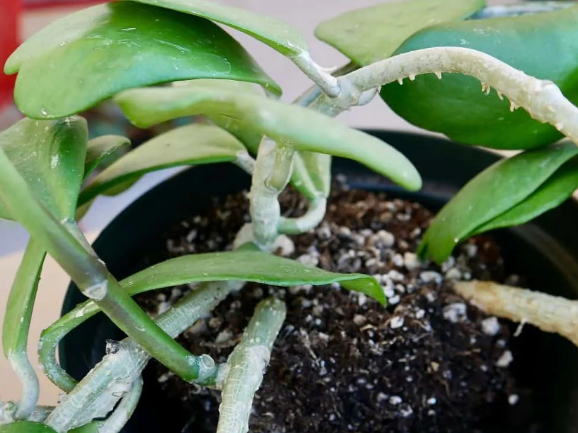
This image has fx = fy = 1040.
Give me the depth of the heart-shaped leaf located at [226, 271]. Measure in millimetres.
Depth: 362 mm.
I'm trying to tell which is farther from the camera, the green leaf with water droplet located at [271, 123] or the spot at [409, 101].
The spot at [409, 101], it's more distant.
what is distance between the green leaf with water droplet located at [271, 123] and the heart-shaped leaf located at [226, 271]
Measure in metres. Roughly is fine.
The distance is about 0.09 m.
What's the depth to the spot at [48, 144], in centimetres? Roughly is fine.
37 cm.
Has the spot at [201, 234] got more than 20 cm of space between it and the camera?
Yes
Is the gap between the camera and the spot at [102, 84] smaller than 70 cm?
Yes
